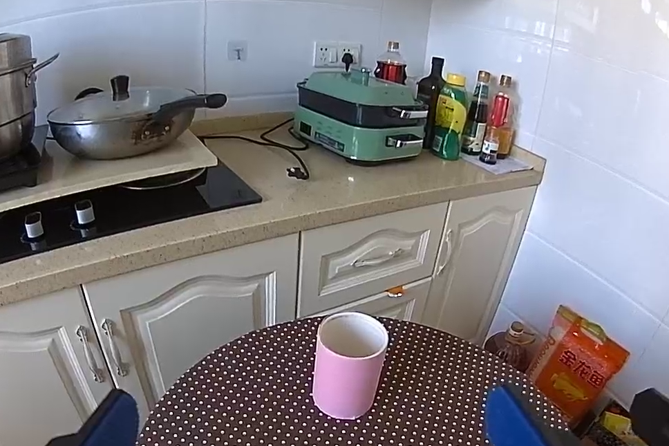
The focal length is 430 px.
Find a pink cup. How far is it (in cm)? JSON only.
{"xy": [350, 375], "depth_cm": 45.6}
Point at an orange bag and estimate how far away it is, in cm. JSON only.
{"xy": [583, 361], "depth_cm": 104.8}
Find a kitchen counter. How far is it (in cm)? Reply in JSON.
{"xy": [168, 251], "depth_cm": 65.6}
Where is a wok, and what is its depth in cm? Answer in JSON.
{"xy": [127, 126], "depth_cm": 66.4}
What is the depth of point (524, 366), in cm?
122.8
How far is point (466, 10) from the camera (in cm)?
115.4
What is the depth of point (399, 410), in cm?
51.5
